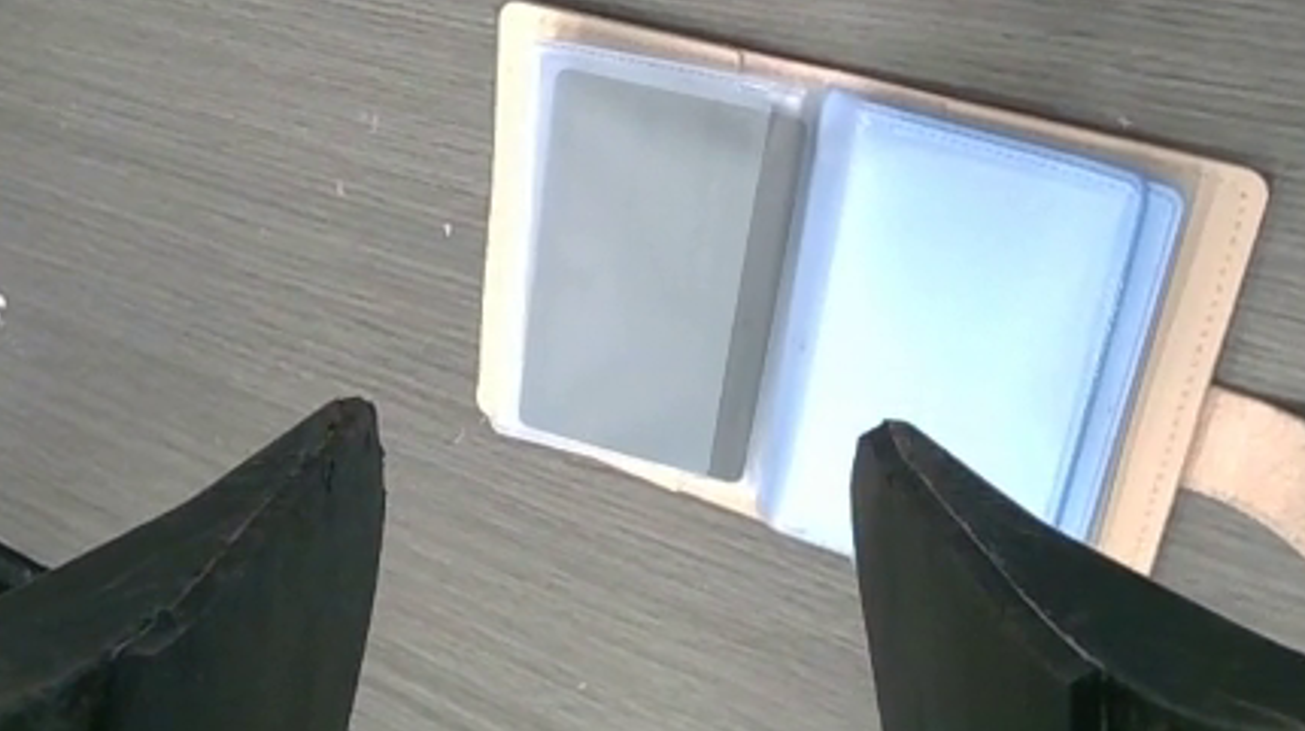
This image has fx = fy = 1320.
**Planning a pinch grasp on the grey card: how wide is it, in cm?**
5.6 centimetres

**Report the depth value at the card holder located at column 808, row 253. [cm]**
26.9 centimetres

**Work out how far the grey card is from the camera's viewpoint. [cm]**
27.3 centimetres

